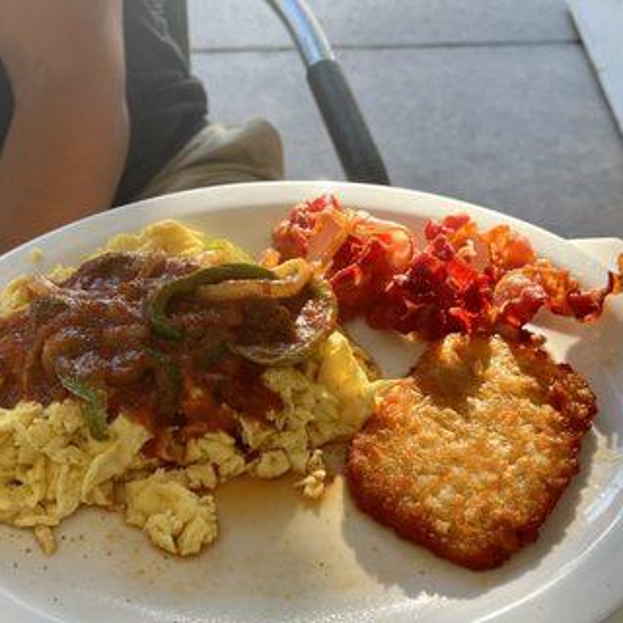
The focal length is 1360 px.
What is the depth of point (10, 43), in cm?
62.9
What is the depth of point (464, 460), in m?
0.501
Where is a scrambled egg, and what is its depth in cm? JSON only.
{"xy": [115, 468], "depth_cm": 50.9}
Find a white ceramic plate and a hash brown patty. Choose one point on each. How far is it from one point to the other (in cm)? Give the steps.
White ceramic plate: pixel (277, 544), depth ≈ 49.3 cm
Hash brown patty: pixel (472, 448), depth ≈ 50.4 cm
Difference in the image plane ≈ 8.0 cm
Depth difference = 50.4 - 49.3 = 1.1 cm
Total distance = sqrt(difference in the image plane^2 + depth difference^2) = sqrt(8.0^2 + 1.1^2) = 8.1 cm
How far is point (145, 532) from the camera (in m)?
0.499
